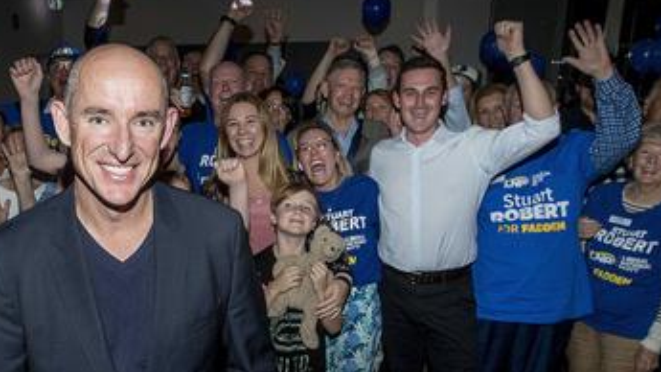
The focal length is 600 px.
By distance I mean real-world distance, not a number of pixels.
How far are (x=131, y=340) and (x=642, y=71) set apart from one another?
14.8ft

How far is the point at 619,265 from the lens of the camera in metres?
2.52

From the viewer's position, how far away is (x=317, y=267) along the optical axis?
2155mm

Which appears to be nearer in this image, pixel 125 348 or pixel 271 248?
pixel 125 348

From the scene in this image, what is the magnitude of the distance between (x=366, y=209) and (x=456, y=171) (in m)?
0.39

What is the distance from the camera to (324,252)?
2.19m

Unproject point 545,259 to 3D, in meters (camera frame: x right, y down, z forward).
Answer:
(0.87, 0.31, 2.49)

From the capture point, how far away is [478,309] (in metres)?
2.57

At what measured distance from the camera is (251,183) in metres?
2.53

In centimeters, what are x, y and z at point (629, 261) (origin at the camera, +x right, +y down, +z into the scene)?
(120, 31, 250)

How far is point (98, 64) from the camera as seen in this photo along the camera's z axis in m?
1.23

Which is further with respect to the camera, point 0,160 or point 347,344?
point 0,160

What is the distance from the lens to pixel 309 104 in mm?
4841

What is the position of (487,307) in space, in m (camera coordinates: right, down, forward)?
(0.66, 0.52, 2.55)

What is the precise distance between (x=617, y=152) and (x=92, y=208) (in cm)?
193

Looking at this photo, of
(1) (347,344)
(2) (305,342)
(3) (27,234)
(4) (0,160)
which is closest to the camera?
(3) (27,234)

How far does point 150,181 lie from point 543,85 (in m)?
1.59

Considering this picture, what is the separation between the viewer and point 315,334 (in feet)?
7.18

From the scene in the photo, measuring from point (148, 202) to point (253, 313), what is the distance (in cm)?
38

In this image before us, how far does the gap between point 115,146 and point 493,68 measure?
166 inches

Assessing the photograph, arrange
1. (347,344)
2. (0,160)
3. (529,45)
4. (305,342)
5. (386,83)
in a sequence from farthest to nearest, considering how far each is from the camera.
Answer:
(529,45)
(386,83)
(0,160)
(347,344)
(305,342)

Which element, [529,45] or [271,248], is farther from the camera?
[529,45]

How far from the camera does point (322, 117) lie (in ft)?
12.5
